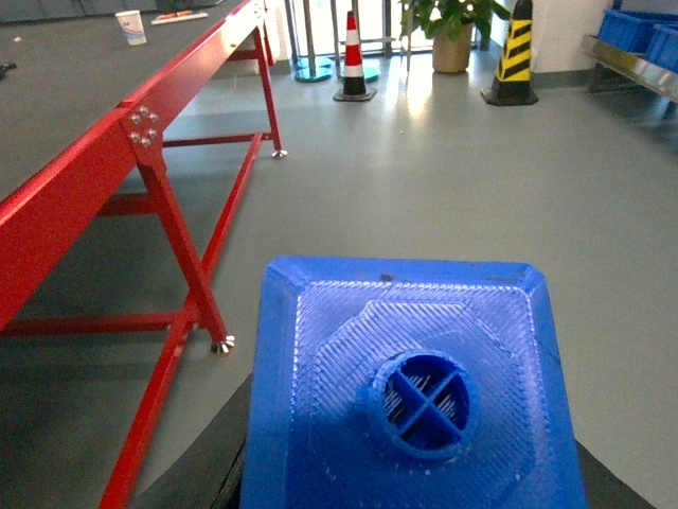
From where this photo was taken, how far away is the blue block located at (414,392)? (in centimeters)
6.3 cm

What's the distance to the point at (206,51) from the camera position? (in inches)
51.7 in

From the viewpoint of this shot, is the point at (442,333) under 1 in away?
No

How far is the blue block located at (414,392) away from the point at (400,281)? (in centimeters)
1.7 cm

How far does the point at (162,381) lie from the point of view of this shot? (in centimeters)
114.2 cm

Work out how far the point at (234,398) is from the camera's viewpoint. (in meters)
0.071 m

